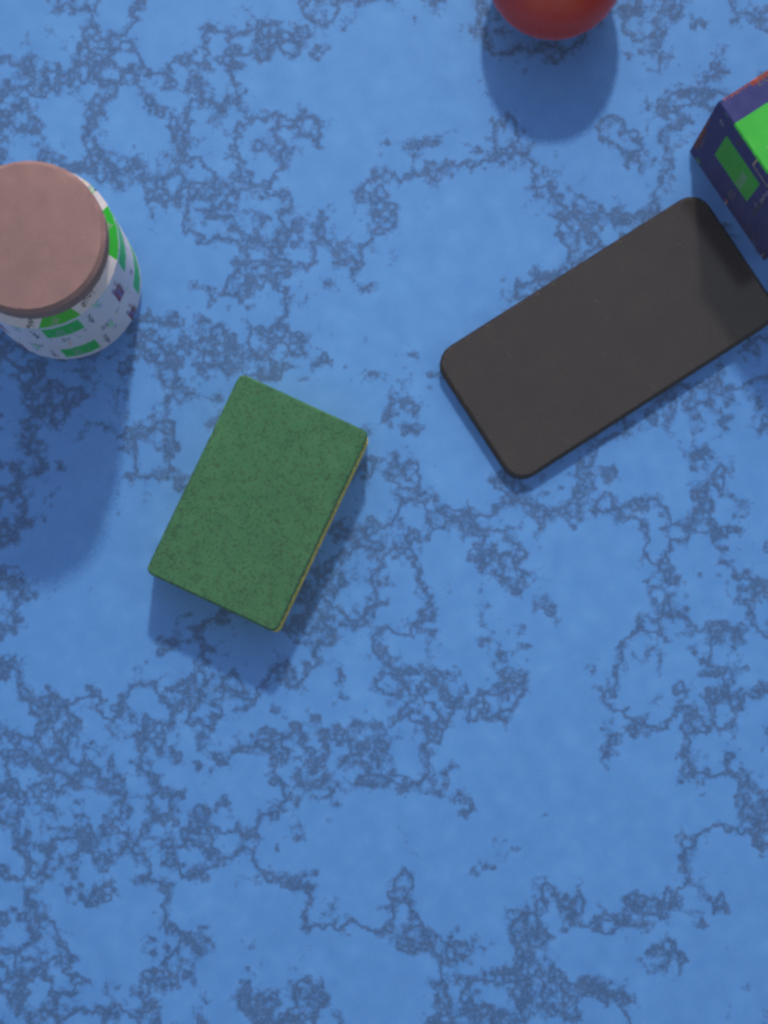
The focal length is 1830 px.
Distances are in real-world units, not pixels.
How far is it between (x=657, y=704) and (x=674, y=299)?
20.4 centimetres

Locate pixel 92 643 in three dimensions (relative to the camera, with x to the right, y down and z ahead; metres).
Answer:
(-0.146, 0.066, 0.918)

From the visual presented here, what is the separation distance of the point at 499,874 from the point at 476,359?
25.7 cm

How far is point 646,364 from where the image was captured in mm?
923

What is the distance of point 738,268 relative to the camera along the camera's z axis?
927mm

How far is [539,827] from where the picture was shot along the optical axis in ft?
2.98

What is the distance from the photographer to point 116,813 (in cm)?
91.0

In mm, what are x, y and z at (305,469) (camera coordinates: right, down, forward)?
(-38, -21, 898)

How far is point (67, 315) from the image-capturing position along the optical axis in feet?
2.77

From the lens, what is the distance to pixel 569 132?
0.94 meters

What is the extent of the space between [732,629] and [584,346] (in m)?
0.16

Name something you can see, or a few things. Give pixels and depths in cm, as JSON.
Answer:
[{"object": "jar", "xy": [62, 263], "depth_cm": 82.7}, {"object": "phone", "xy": [606, 337], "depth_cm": 92.4}]

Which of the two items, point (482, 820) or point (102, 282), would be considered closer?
point (102, 282)

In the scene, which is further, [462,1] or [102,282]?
[462,1]

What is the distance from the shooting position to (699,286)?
0.93 metres

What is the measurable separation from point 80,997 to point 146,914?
0.05 meters

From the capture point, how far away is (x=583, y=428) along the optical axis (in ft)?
3.02
